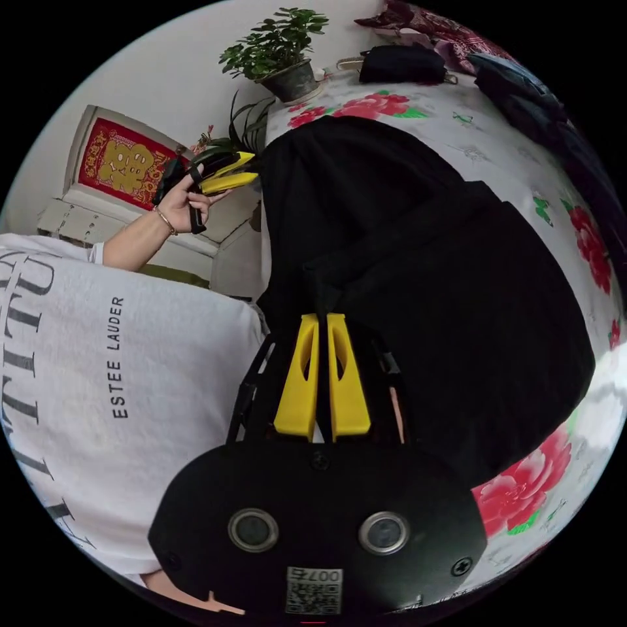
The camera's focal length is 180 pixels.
Prompt: For this image, determine the depth of the point at (257, 463). Report lengths in mm.
Response: about 42 mm

Prompt: How far away from the viewer does the point at (337, 469) sit (mm)?
Response: about 40 mm

Prompt: What is the true 3D distance from the point at (329, 474) to the point at (257, 463) (mm)?
Response: about 21 mm

Prompt: Distance from camera to the point at (329, 474): does it exceed 60 mm? (yes/no)
Response: no

Prompt: How much distance separates the camera from the point at (335, 472) (mm)?
Response: about 40 mm

